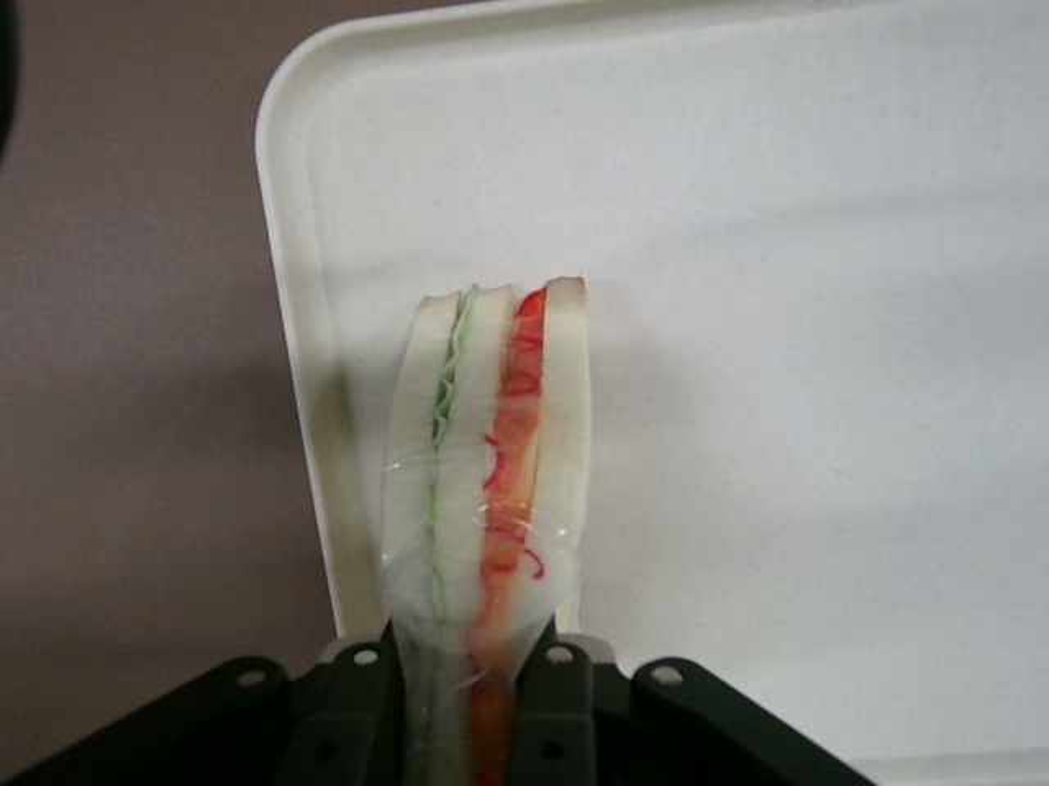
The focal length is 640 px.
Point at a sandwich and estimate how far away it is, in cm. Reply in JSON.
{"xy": [482, 492], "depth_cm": 13.6}
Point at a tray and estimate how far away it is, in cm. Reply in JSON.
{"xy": [787, 246], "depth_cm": 19.1}
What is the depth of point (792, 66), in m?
0.18
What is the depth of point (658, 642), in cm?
21.1
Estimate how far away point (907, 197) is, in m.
0.19
